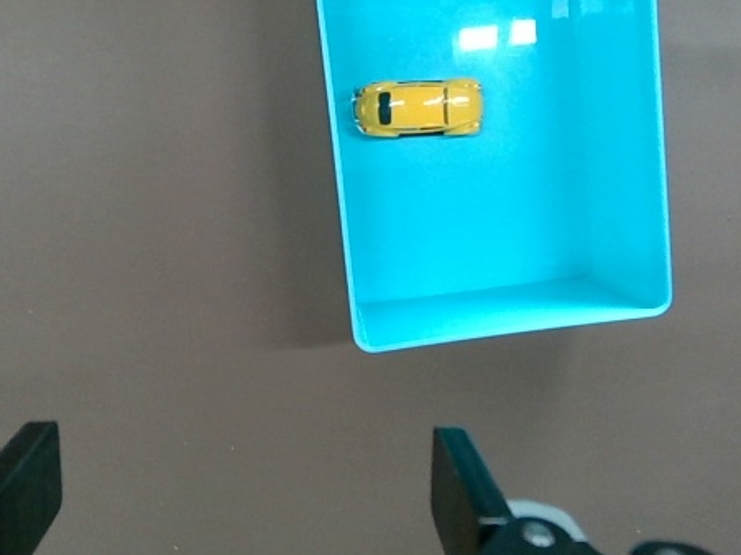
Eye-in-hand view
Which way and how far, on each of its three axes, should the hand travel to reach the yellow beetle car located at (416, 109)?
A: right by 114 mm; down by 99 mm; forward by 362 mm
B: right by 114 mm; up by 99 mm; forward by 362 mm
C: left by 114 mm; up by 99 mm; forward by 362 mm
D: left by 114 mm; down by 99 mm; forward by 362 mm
B

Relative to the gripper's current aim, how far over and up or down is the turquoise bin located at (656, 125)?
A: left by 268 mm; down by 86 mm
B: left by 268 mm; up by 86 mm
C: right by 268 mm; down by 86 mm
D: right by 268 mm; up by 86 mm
D

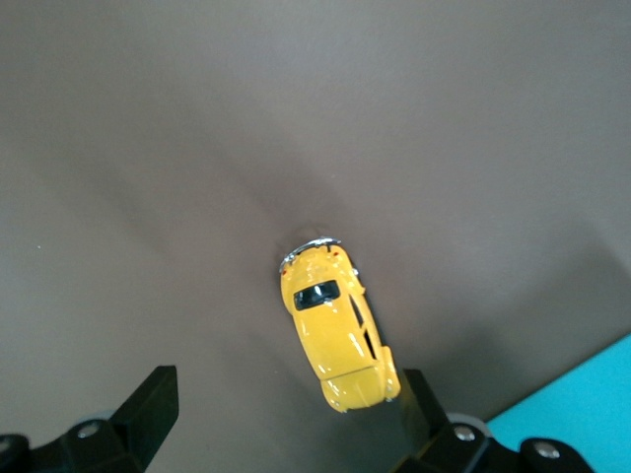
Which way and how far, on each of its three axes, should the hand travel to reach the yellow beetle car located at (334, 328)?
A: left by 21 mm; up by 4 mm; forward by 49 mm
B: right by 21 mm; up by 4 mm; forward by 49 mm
B

